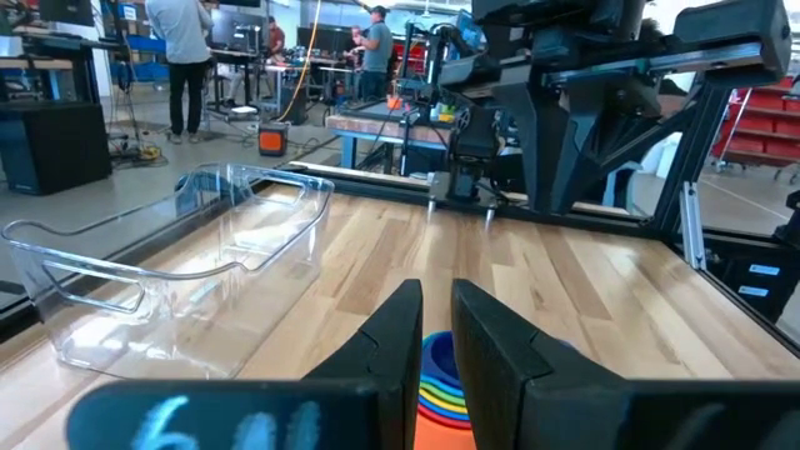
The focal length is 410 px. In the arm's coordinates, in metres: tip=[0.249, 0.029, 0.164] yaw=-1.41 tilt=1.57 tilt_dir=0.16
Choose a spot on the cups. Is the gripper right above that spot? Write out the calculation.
Cups: pixel (440, 374)
Going straight down, the gripper lands: below the image
Offset right in the image ≈ 0.024 m
Offset up in the image ≈ 0.103 m
Image right, in the arm's axes = (cos(yaw), sin(yaw)) = (cos(-1.41), sin(-1.41)) = (0.160, -0.987)
Image up, in the arm's axes = (-sin(yaw), cos(yaw)) = (0.987, 0.160)
Move = offset right * image right + offset up * image up = 0.024 * (0.160, -0.987) + 0.103 * (0.987, 0.160) = (0.106, -0.007) m
Target = tip + move = (0.249, 0.029) + (0.106, -0.007) = (0.355, 0.022) m
Length of the move = sqrt(0.106^2 + (-0.007)^2) = 0.106 m
Lined up (within 0.02 m)? 0.106 >= 0.02, so no
